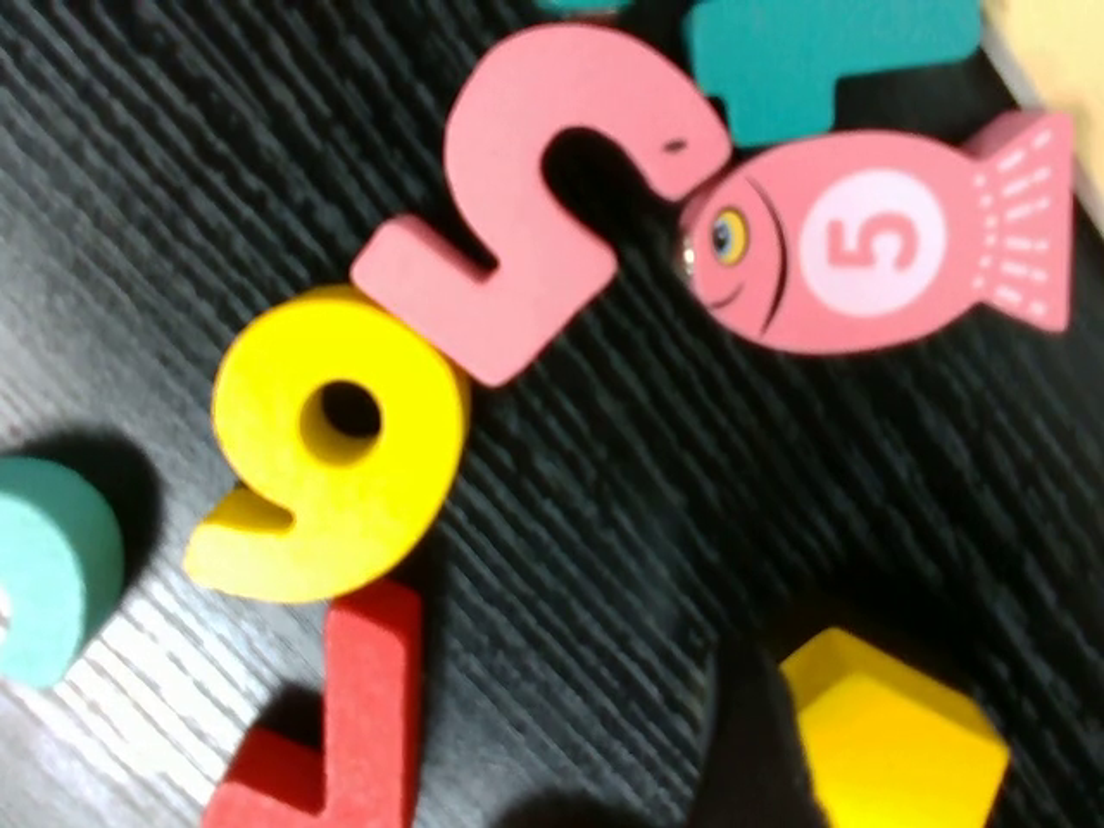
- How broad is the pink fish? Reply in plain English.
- The width across the pink fish works out to 0.8 inches.
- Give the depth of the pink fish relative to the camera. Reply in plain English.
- Looking through the camera, the pink fish is about 4.1 inches away.
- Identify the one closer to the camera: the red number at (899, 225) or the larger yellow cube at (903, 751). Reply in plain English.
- Of the red number at (899, 225) and the larger yellow cube at (903, 751), the one in front from the camera's view is the red number.
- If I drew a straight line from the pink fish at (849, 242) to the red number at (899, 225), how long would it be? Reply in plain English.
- The pink fish at (849, 242) and the red number at (899, 225) sit about 0.2 inches from each other.
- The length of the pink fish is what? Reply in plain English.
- Physically, the pink fish is about 1.5 inches in length.
